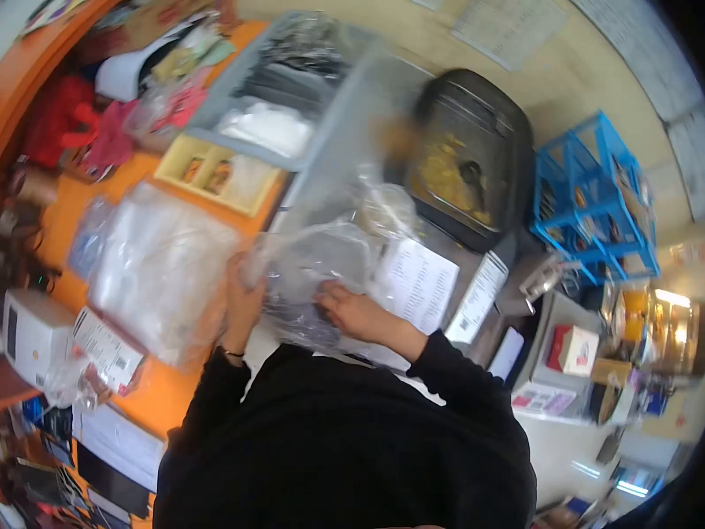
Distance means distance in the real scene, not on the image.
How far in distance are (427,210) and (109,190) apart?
71.3cm

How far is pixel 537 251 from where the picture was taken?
25.51 inches

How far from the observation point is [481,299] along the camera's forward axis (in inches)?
22.73

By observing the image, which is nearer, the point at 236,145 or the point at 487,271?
the point at 236,145

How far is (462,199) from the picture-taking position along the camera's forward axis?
576mm

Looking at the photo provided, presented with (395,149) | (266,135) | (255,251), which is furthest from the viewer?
(395,149)

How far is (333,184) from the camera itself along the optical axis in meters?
0.542

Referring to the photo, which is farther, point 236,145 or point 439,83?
point 439,83

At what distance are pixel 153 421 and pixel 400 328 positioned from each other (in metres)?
0.538

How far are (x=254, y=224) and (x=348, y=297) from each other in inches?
8.97

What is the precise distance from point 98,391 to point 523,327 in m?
0.987

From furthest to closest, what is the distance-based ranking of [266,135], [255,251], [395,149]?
[395,149]
[266,135]
[255,251]

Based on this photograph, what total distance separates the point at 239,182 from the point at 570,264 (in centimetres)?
88.0

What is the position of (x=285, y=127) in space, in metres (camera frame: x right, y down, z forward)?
(-0.125, -0.271, 0.478)

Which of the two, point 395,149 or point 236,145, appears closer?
point 236,145

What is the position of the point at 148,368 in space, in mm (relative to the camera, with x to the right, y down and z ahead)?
(-418, 222, 419)

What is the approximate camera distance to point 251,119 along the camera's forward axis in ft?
1.529

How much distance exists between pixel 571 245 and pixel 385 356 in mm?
658

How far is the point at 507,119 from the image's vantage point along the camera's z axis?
1.797ft

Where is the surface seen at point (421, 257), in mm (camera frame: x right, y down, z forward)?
(140, -13, 538)

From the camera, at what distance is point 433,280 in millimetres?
546

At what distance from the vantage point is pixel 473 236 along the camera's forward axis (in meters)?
0.574

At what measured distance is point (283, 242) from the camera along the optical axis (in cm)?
43.1
